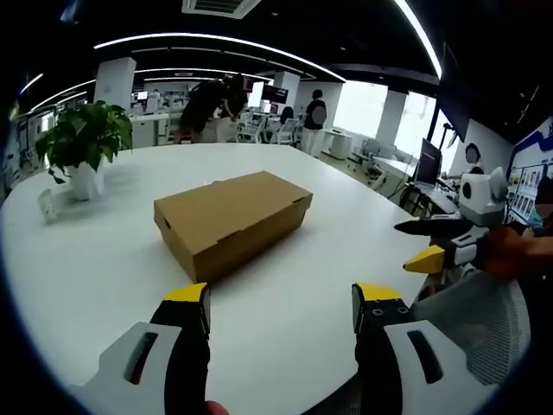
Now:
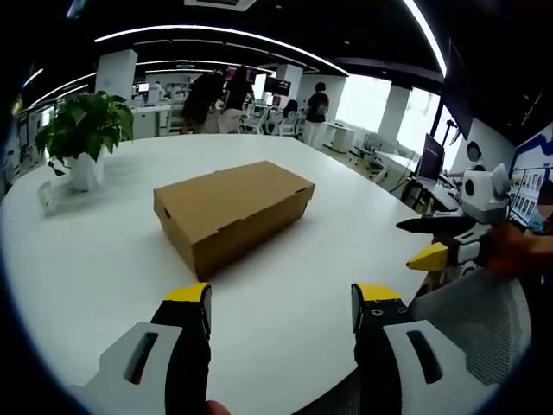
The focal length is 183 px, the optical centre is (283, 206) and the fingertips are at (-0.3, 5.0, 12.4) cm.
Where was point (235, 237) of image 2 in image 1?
[234, 248]
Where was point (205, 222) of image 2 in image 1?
[204, 233]
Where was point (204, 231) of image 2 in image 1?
[204, 242]
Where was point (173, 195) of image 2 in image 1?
[173, 206]
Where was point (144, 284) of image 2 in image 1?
[145, 293]
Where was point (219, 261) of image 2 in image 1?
[219, 272]
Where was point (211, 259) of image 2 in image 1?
[211, 270]
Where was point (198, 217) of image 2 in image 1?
[198, 228]
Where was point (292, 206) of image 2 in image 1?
[289, 216]
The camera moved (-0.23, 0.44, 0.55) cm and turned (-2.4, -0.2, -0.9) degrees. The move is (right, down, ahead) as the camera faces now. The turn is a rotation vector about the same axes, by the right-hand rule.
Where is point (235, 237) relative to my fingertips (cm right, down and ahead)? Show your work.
Same point in image 1: (234, 248)
Lens distortion: small
With the camera's turn undone = (234, 248) rotated by (2.4, 0.2, 0.9) degrees = (235, 239)
Shift in y = 239 - 237 = 2 px, too small to triangulate
Estimated depth ≈ 25.8 cm
Right of the camera ≈ -7.0 cm
Down from the camera ≈ 4.5 cm
From the fingertips = (right, down, depth) - fingertips = (-7.0, 4.5, 25.8) - (-0.3, 5.0, 12.4) = (-6.7, -0.5, 13.4) cm
If I closed now, would that point be between the fingertips? no
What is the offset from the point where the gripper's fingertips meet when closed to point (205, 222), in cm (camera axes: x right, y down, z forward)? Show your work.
Same point in image 1: (204, 233)
Lens distortion: small
With the camera's turn undone = (204, 233) rotated by (2.4, 0.2, 0.9) degrees = (205, 224)
Shift in y = 224 - 222 = 2 px, too small to triangulate
Estimated depth ≈ 22.8 cm
Right of the camera ≈ -10.4 cm
Down from the camera ≈ 2.1 cm
From the fingertips = (right, down, depth) - fingertips = (-10.4, 2.1, 22.8) - (-0.3, 5.0, 12.4) = (-10.1, -2.9, 10.4) cm
If I closed now, would that point be between the fingertips? no
